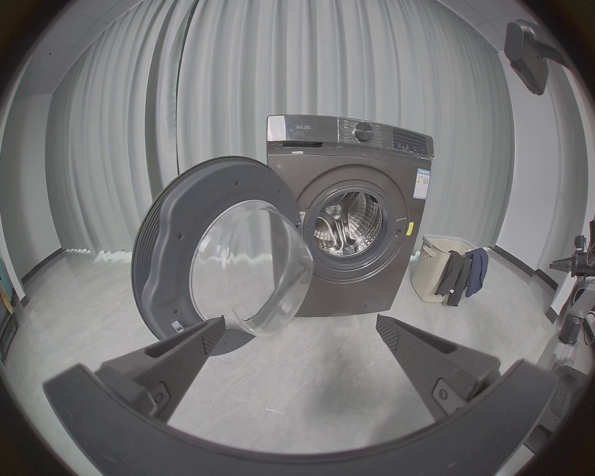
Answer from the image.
What's the camera's distance to the point at (282,103)? Tell me briefly. Answer: 81.2 centimetres from the camera.
Say how much deeper the point at (366,304) sits than the point at (268,220). Tell me briefly. Answer: Estimated 34.4 centimetres.
What is the distance between the camera and the point at (285,187)? Tell me briefly. Answer: Roughly 39.8 centimetres.
Would you say the point at (205,108) sits under 50 centimetres away from the camera? Answer: Nope.
